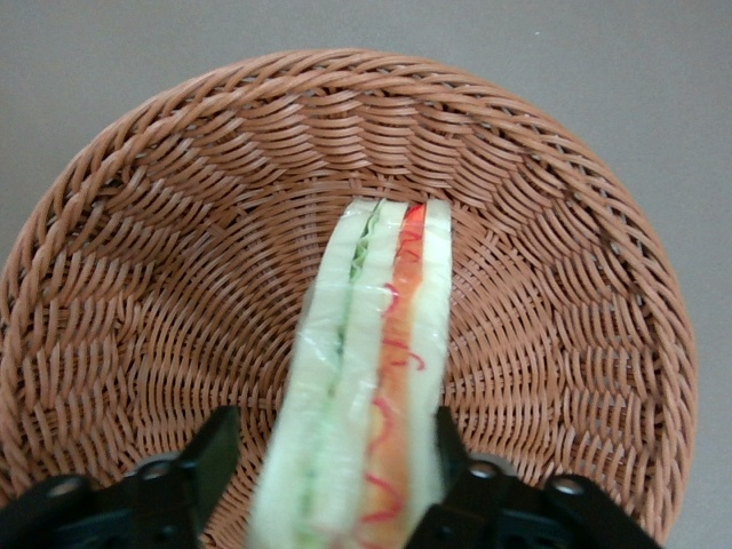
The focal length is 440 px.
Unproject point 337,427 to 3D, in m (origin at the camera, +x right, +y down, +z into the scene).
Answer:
(-0.010, 0.049, 0.147)

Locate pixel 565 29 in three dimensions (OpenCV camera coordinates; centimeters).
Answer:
(9.4, -12.1, 21.2)

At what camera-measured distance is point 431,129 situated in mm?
181

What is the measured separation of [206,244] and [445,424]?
0.14 m

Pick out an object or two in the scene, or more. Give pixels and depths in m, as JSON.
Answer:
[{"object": "sandwich", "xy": [378, 331], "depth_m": 0.164}, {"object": "basket", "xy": [137, 287], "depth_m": 0.211}]

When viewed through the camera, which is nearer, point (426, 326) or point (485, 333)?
point (426, 326)

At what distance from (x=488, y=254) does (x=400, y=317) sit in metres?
0.07

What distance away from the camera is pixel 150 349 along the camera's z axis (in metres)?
0.22

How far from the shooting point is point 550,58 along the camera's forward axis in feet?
0.70

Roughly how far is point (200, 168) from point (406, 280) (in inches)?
3.96

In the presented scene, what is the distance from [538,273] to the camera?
0.21m

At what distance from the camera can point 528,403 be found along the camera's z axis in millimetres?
221

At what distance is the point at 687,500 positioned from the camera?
24.0 cm

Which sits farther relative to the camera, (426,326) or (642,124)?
(642,124)

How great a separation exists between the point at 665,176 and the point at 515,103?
110 mm

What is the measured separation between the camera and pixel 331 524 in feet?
0.44

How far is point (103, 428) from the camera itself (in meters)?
0.21

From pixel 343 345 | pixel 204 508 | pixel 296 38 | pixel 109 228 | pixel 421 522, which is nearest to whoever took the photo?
pixel 421 522
